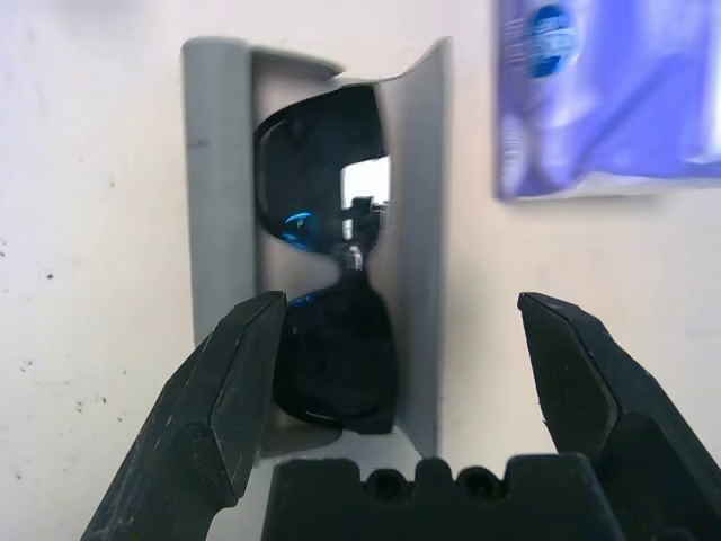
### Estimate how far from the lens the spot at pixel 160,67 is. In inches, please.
6.2

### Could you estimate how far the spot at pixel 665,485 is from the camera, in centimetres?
6.9

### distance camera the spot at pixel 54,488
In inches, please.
6.3

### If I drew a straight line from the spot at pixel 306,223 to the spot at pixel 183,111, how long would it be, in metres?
0.061

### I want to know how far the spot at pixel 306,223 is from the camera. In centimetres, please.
16.7

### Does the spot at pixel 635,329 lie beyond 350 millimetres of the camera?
no

